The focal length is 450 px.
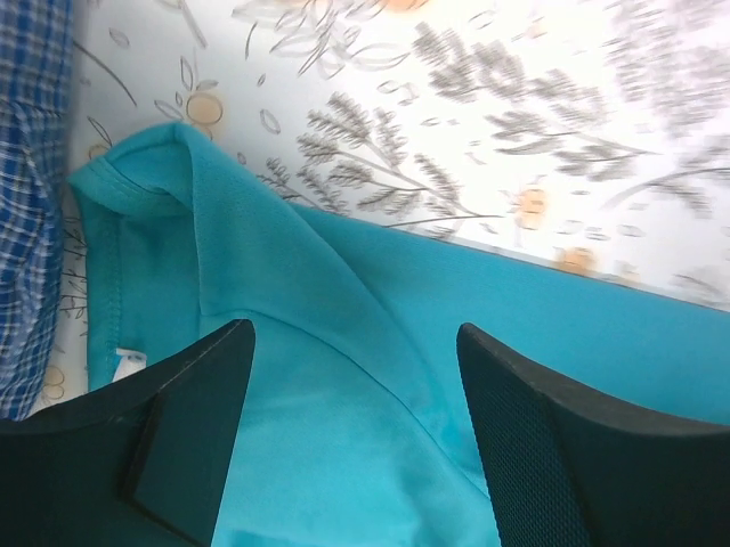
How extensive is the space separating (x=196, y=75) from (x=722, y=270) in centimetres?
25.1

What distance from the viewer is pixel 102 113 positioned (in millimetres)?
161

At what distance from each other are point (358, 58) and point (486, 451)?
5.53 inches

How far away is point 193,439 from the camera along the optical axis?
3.88 inches

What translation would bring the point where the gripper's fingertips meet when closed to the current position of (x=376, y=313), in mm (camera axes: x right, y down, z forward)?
(10, -3, 41)

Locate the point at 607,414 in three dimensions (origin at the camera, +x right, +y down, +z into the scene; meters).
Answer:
(0.042, 0.023, 0.074)

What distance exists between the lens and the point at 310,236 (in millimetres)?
171

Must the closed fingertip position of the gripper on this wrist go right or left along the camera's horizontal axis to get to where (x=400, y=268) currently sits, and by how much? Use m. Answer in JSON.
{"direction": "right", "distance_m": 0.020}

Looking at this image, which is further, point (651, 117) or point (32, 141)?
point (651, 117)

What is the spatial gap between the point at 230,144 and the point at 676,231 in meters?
0.201

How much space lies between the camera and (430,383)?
20.7 centimetres

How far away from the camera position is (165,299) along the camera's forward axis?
18.1cm

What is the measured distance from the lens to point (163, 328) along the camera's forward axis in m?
0.184

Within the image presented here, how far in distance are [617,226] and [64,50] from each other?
0.223 m

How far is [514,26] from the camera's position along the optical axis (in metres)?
0.169

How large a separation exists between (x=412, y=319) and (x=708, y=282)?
0.488ft

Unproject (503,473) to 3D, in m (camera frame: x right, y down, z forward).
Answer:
(0.034, 0.045, 0.103)

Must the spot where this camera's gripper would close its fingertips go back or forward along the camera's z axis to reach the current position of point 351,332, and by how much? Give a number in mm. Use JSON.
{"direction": "forward", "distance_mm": 41}

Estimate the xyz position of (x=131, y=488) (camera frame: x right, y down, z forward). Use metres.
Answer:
(-0.037, 0.034, 0.072)

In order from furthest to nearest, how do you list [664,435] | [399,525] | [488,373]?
[399,525], [488,373], [664,435]

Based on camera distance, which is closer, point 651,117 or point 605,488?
point 605,488

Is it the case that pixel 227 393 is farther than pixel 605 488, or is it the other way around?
pixel 227 393

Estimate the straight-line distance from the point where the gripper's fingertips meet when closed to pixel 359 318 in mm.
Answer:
39

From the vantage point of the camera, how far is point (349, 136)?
174 mm

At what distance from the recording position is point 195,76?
161 mm

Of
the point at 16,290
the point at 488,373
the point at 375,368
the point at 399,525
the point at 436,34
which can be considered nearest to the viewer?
the point at 488,373

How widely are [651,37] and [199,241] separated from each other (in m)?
0.194
